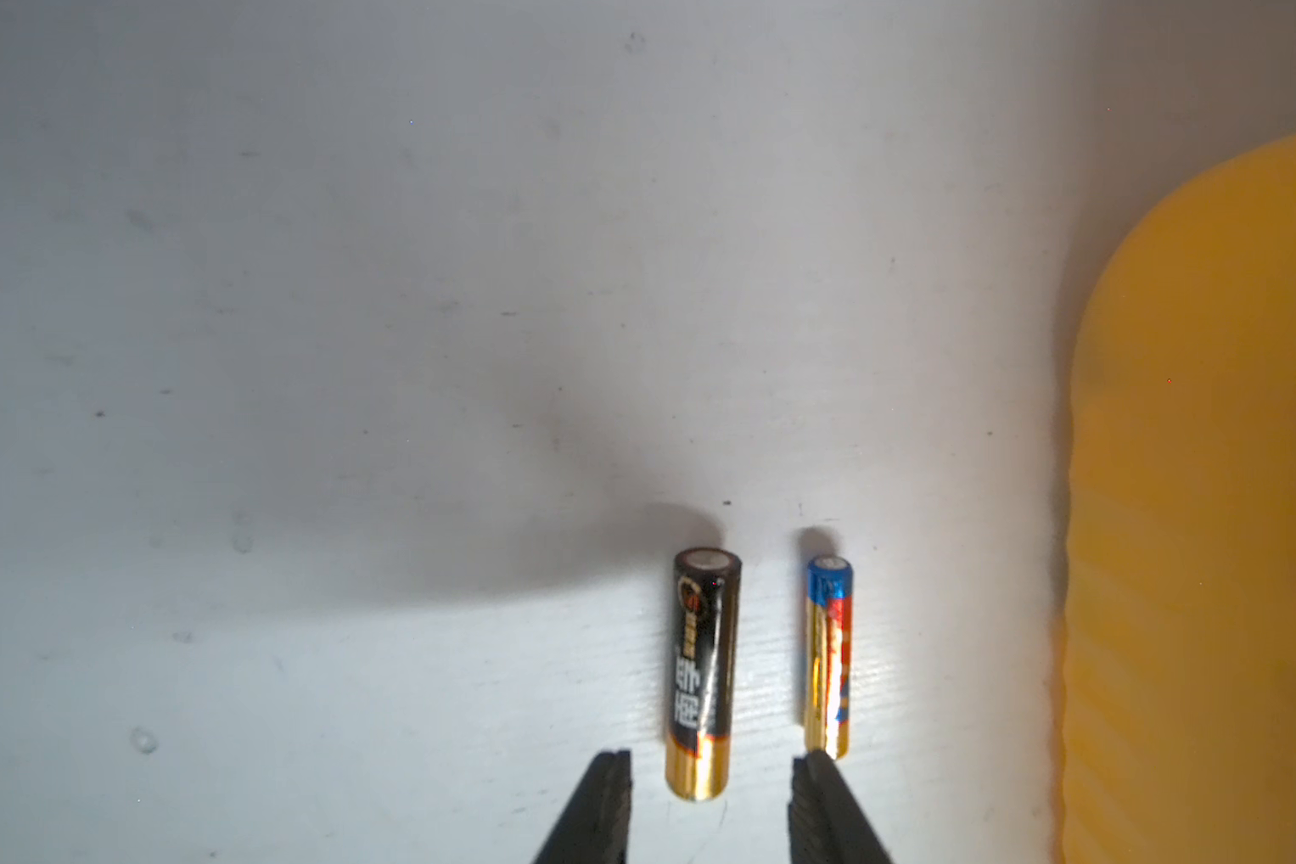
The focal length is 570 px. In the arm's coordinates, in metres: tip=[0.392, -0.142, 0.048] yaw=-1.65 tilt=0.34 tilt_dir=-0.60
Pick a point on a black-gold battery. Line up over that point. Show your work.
Black-gold battery: at (703, 569)
Going straight down, the gripper lands at: (698, 697)
Gap right in the picture: about 0.001 m
Gap up in the picture: about 0.025 m
Picture right, in the arm's axes = (cos(yaw), sin(yaw)) = (cos(-1.65), sin(-1.65)) = (-0.079, -0.997)
Picture up, in the arm's axes = (-sin(yaw), cos(yaw)) = (0.997, -0.079)
Move = gap right * picture right + gap up * picture up = 0.001 * (-0.079, -0.997) + 0.025 * (0.997, -0.079) = (0.025, -0.003) m
Goal = tip + move = (0.392, -0.142) + (0.025, -0.003) = (0.417, -0.145) m
Length of the move = sqrt(0.025^2 + (-0.003)^2) = 0.025 m
Lined up before the move (within 0.02 m)? 0.025 >= 0.02, so no
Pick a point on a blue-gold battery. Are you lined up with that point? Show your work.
Blue-gold battery: at (827, 569)
Going straight down, the gripper lands at: (698, 697)
Gap right in the picture: about 0.028 m
Gap up in the picture: about 0.022 m
Picture right, in the arm's axes = (cos(yaw), sin(yaw)) = (cos(-1.65), sin(-1.65)) = (-0.079, -0.997)
Picture up, in the arm's axes = (-sin(yaw), cos(yaw)) = (0.997, -0.079)
Move = gap right * picture right + gap up * picture up = 0.028 * (-0.079, -0.997) + 0.022 * (0.997, -0.079) = (0.020, -0.030) m
Goal = tip + move = (0.392, -0.142) + (0.020, -0.030) = (0.412, -0.172) m
Length of the move = sqrt(0.020^2 + (-0.030)^2) = 0.036 m
Lined up (within 0.02 m)? 0.036 >= 0.02, so no
